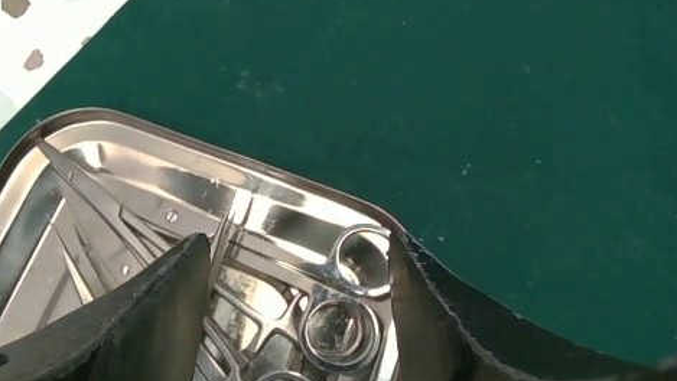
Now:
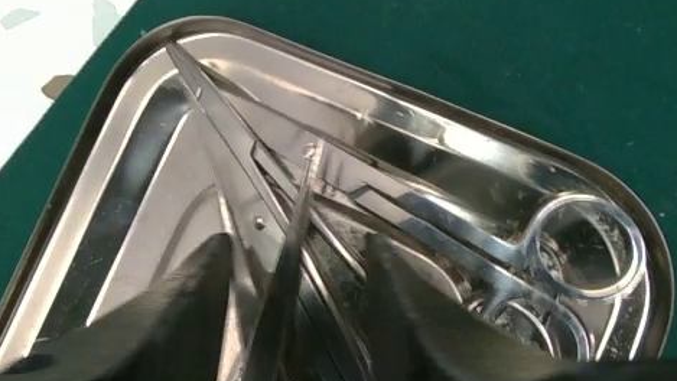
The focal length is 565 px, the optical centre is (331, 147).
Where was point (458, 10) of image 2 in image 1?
[282, 106]
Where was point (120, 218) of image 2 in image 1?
[10, 274]
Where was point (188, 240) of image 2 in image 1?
[73, 284]
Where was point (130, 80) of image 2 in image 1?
[26, 157]
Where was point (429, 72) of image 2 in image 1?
[263, 149]
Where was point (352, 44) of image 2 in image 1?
[207, 129]
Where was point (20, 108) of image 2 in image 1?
out of view
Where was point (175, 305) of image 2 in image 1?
on the gripper
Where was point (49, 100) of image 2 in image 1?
out of view
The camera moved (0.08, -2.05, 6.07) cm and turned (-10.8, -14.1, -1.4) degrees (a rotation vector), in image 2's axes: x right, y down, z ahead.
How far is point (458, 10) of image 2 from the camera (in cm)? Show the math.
Same point in image 1: (282, 106)
Lens distortion: small
With the camera's turn undone = (282, 106) rotated by (10.8, 14.1, 1.4) degrees = (425, -5)
Parallax in x = 425 - 458 = -33 px
Pixels from centre = 425 - 331 = 94 px
Depth = (focal length * move right - pixels from centre * move ahead) / parallax = (565 * 0.08 - 94 * 6.07) / (-33) = (45.2 - 570.58) / (-33) = -525.38 / (-33) = 15.9 cm
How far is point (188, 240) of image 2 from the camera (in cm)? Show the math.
Same point in image 1: (73, 284)
Lens distortion: small
With the camera's turn undone = (73, 284) rotated by (10.8, 14.1, 1.4) degrees = (230, 164)
Parallax in y = 164 - 240 = -76 px
Pixels from centre = 164 - 147 = 17 px
Depth = (focal length * move down - pixels from centre * move ahead) / parallax = (565 * (-2.05) - 17 * 6.07) / (-76) = (-1158.25 - 103.19) / (-76) = -1261.44 / (-76) = 16.6 cm
